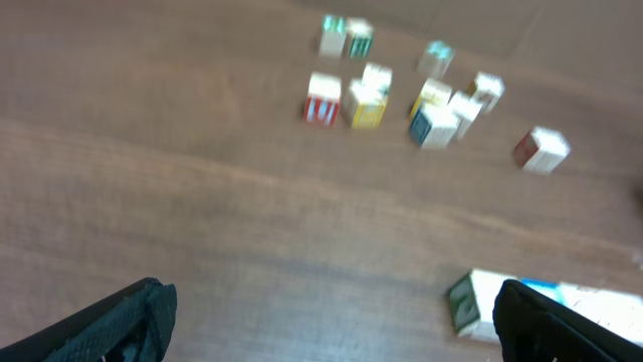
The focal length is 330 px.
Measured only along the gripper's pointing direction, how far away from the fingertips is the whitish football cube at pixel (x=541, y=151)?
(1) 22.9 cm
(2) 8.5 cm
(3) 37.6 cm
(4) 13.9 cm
(1) 22.9 cm

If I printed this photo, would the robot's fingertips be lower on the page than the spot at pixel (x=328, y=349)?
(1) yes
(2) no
(2) no

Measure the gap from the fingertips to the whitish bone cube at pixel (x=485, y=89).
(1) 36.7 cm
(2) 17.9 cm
(1) 36.7 cm

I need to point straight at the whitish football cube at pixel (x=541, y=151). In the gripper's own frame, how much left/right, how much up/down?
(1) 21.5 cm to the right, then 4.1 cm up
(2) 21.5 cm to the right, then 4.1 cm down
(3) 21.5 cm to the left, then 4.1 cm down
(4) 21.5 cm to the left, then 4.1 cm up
(2) 21.5 cm to the right, then 4.1 cm down

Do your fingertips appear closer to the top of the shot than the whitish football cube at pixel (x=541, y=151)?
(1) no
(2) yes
(1) no

